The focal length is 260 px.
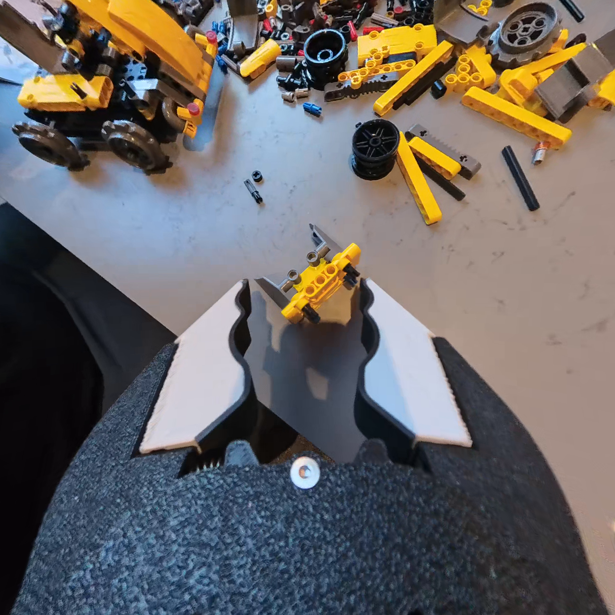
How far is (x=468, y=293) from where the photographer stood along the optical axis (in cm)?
16.0

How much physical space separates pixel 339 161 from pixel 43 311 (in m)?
0.34

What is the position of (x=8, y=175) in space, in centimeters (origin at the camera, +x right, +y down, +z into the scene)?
(-27.6, -12.2, 23.9)

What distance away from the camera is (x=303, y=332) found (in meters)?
0.17

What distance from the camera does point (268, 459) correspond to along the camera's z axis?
0.18m

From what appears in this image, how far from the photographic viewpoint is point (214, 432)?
63 millimetres

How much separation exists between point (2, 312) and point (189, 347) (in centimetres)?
29.8

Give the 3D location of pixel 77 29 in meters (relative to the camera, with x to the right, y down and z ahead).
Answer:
(-0.155, -0.187, 0.174)

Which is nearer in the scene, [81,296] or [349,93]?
[349,93]

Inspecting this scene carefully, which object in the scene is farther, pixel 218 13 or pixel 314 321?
pixel 218 13

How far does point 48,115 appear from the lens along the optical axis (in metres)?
0.21

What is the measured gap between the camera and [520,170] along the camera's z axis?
164mm

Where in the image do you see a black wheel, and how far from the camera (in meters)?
(376, 150), 0.169 meters

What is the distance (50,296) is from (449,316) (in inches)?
16.07

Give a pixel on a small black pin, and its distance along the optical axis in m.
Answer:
[254,191], 0.192 m

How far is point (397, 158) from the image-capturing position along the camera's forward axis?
182 millimetres

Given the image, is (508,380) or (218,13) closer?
(508,380)

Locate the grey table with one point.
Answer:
(466, 299)

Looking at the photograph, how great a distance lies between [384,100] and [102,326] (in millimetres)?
347

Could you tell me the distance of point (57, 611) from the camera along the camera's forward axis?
0.04 meters

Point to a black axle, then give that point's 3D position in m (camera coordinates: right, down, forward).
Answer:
[520, 176], at (0.135, -0.083, 0.163)
